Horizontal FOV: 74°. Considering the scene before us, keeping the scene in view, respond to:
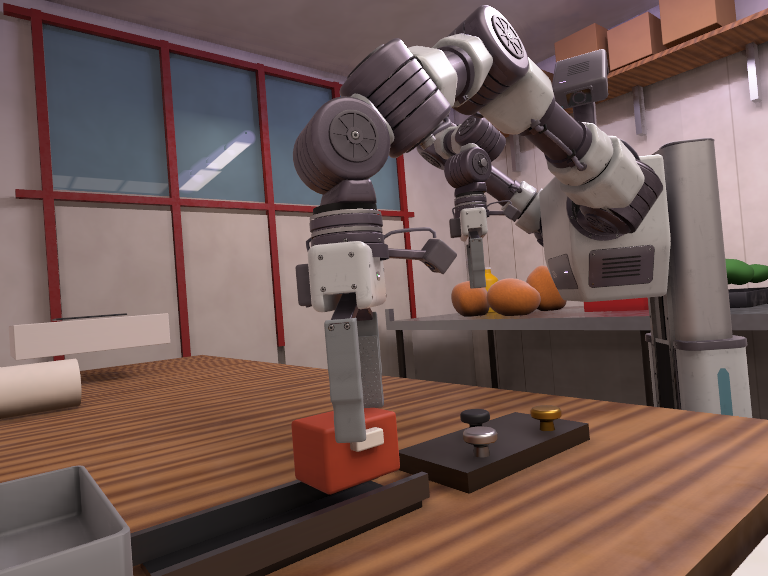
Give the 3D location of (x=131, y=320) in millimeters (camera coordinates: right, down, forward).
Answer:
(-810, 104, 1622)

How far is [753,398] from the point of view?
129.08 inches

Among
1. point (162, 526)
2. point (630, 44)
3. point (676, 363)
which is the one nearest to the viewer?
point (162, 526)

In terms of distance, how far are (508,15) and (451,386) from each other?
11.160ft

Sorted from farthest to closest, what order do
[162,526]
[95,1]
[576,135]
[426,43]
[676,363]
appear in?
[426,43] > [95,1] > [676,363] > [576,135] > [162,526]

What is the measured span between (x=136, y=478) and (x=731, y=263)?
2.98 meters

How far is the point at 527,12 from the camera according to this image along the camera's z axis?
140.47 inches

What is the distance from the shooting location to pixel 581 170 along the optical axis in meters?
0.73

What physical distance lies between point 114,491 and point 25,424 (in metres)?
0.59

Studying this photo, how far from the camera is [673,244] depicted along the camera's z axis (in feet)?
3.12

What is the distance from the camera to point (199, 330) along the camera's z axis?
337.1 cm

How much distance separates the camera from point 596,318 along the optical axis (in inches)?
107.02

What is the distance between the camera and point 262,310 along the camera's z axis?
12.003ft

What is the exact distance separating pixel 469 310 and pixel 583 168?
3048 millimetres

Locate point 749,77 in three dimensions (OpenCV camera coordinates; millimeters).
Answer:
(2260, -1301, 3126)

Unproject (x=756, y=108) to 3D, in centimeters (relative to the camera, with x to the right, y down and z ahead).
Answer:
(234.9, -113.2, 318.9)

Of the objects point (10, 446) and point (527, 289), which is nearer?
point (10, 446)

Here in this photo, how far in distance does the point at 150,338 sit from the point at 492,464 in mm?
1439

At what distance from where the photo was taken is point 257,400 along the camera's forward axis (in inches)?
41.89

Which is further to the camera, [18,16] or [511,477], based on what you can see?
[18,16]

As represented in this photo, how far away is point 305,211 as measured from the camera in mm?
3913

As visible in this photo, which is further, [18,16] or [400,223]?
[400,223]

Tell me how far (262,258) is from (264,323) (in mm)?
473
